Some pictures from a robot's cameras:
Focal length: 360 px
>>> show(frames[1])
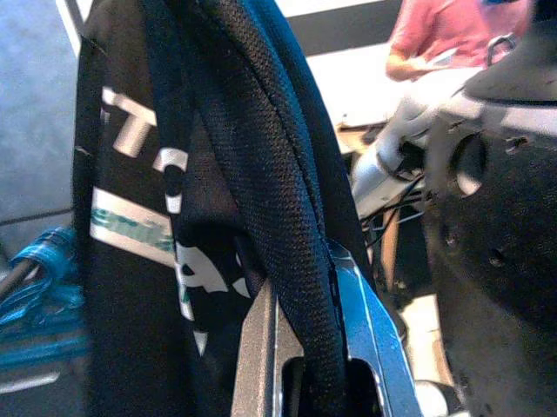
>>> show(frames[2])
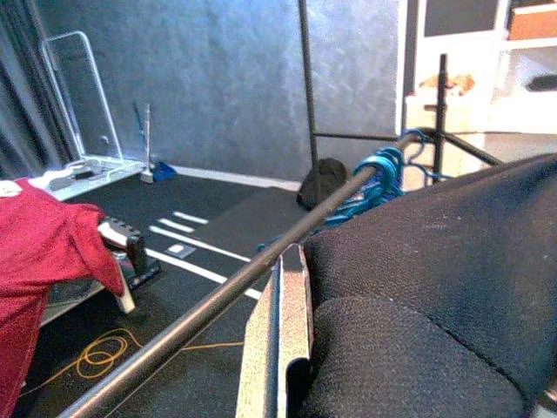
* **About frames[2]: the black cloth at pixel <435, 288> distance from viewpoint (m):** 0.082
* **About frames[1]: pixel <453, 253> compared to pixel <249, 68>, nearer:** pixel <249, 68>
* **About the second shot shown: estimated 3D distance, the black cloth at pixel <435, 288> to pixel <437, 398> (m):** 0.025
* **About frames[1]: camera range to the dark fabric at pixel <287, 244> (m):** 0.069
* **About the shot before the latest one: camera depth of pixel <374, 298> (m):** 0.076
